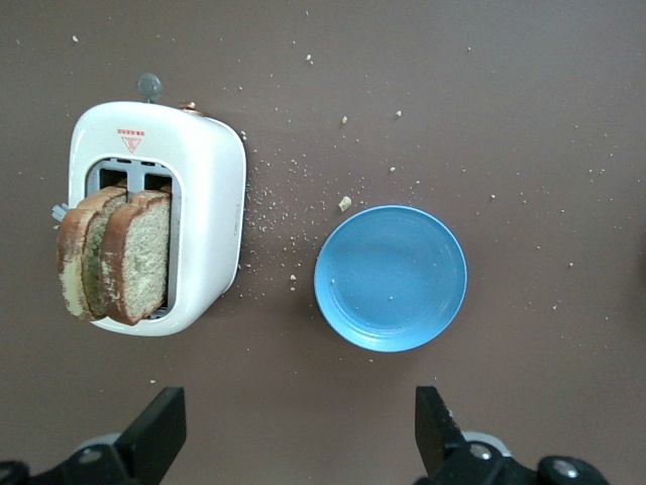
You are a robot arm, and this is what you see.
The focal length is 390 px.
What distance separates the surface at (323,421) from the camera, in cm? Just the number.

57.6

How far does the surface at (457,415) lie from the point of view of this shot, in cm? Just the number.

57.1

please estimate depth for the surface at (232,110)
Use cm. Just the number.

48.9

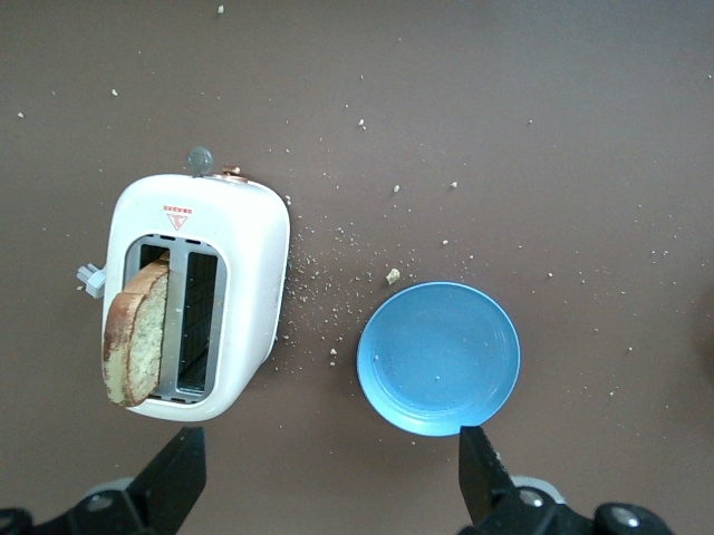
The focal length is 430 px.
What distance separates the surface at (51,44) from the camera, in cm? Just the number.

48.6

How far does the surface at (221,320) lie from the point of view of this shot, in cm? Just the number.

36.8

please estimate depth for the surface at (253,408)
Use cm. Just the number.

56.1

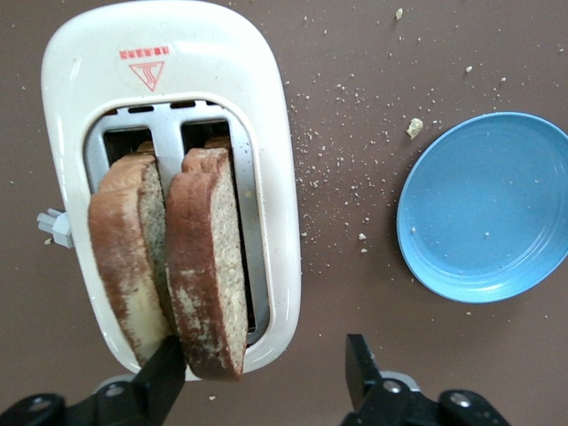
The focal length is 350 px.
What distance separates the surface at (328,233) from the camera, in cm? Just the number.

36.5

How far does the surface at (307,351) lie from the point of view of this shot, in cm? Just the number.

40.0

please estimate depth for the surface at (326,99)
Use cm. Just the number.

33.2

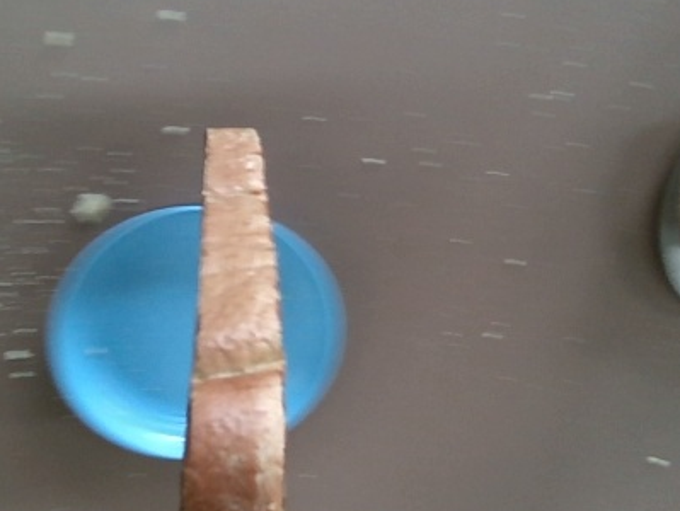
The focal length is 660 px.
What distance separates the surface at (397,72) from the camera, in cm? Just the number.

45.2

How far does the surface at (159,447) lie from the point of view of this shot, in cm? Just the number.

47.4

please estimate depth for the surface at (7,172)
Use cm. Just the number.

40.3

